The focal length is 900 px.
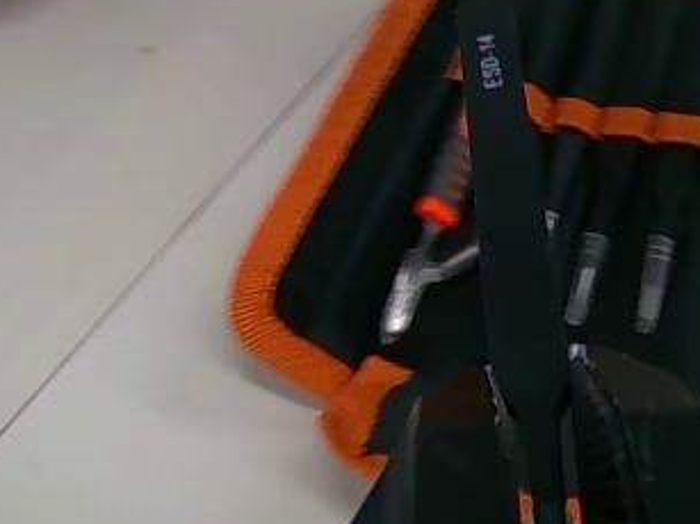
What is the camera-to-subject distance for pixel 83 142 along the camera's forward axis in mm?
296

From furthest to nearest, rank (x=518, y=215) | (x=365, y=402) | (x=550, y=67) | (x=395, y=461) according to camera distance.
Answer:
(x=550, y=67) → (x=365, y=402) → (x=518, y=215) → (x=395, y=461)

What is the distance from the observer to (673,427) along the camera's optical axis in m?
0.071

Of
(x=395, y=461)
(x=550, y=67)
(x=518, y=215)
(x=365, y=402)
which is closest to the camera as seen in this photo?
(x=395, y=461)

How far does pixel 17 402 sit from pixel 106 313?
32 mm

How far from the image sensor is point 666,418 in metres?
0.072

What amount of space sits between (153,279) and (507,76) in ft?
0.482

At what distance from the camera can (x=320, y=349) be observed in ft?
0.698

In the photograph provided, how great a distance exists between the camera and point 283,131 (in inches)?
10.99

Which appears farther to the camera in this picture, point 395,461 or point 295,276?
point 295,276

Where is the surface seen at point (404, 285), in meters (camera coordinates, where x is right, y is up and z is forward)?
(0.014, -0.006, 0.222)

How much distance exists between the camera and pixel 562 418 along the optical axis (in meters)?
0.093

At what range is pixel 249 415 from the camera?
8.80 inches

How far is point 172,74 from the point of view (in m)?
0.306

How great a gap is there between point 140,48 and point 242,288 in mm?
134

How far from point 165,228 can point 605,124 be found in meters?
0.128

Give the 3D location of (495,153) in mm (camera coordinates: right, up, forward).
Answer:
(20, 15, 125)

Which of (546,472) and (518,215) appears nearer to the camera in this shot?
(546,472)

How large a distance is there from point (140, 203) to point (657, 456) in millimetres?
225

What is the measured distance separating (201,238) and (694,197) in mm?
135

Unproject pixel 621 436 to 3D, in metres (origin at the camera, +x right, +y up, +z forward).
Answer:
(0.023, -0.015, 0.072)

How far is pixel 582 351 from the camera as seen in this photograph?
0.315ft

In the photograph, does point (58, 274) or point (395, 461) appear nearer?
point (395, 461)
